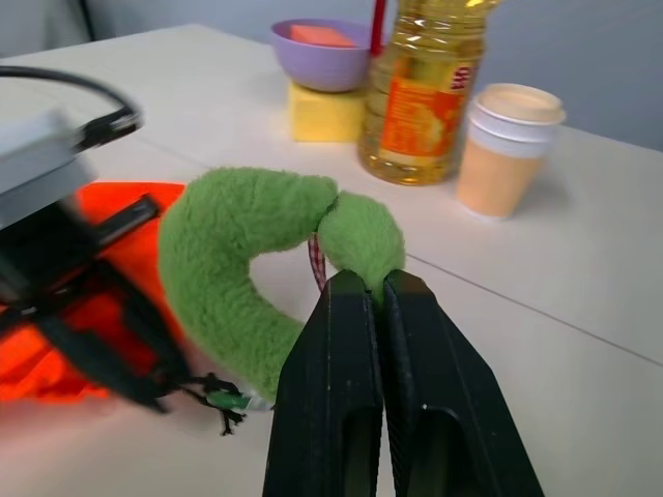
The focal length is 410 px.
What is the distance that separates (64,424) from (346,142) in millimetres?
370

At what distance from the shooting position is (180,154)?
0.420 metres

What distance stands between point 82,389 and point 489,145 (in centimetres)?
32.7

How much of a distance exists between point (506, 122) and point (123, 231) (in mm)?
288

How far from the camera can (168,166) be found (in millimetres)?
401

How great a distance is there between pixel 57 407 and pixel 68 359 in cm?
5.3

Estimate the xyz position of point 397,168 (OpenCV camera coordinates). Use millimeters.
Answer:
(67, -77, 397)

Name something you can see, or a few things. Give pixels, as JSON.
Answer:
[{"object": "green ring", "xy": [238, 258]}]

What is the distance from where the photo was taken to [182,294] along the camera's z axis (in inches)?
3.91

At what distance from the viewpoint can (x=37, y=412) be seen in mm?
201

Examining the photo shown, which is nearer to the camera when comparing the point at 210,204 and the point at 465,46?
the point at 210,204

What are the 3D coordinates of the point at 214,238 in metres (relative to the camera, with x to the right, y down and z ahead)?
(-0.028, -0.002, 0.100)

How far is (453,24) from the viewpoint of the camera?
0.327 m

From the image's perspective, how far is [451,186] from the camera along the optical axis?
1.322ft

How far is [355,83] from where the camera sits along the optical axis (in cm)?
43.5

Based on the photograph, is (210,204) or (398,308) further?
(210,204)

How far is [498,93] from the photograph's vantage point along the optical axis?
346 millimetres

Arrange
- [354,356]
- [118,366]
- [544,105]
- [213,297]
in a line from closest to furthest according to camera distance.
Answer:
1. [354,356]
2. [213,297]
3. [118,366]
4. [544,105]
